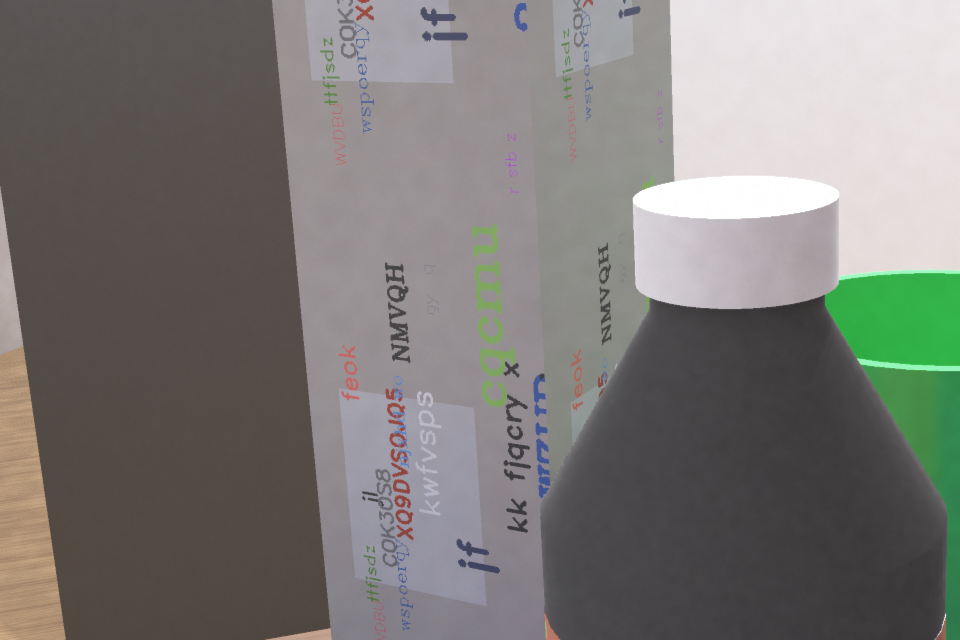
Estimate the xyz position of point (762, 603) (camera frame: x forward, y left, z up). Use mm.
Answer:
(217, -39, -39)

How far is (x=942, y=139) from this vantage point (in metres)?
2.756

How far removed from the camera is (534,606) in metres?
0.356

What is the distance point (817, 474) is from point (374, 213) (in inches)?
6.06

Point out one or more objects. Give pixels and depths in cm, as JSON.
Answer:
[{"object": "bottle", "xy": [741, 447], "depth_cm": 22.1}]

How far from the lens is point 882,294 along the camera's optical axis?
0.371 m

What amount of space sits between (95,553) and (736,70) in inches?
60.19

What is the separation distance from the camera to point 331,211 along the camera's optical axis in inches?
14.03

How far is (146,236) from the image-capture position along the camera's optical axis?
189.6cm

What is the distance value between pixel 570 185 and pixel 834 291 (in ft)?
0.237

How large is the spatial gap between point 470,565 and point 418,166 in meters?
0.093

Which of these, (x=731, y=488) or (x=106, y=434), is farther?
(x=106, y=434)

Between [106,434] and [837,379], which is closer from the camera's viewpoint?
[837,379]

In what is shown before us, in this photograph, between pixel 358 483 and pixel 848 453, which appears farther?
pixel 358 483

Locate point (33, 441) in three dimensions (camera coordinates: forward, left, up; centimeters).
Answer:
(290.6, 82.1, -22.3)

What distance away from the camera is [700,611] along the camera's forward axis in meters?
0.219

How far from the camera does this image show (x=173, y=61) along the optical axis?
1.852 meters

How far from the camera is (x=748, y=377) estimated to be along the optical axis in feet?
0.733
